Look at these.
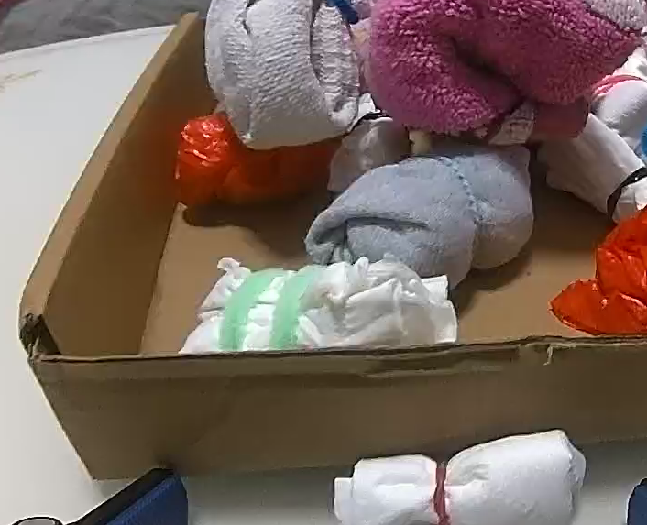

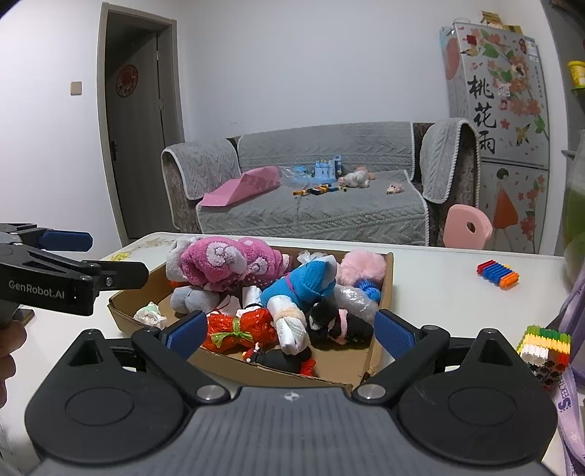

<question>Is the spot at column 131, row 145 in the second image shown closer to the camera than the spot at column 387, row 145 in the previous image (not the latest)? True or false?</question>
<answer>False</answer>
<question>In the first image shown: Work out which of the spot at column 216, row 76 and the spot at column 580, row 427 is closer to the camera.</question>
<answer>The spot at column 580, row 427</answer>
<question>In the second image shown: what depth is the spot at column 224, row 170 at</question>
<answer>Approx. 64 inches</answer>
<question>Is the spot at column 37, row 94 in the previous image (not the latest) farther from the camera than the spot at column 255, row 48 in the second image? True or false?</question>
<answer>False</answer>
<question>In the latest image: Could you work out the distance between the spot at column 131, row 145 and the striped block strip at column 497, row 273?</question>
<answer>Approx. 102 inches</answer>
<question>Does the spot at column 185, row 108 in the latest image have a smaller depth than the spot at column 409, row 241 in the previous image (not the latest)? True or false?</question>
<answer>False</answer>
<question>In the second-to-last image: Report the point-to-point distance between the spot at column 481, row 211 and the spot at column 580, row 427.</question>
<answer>Approx. 3 inches</answer>
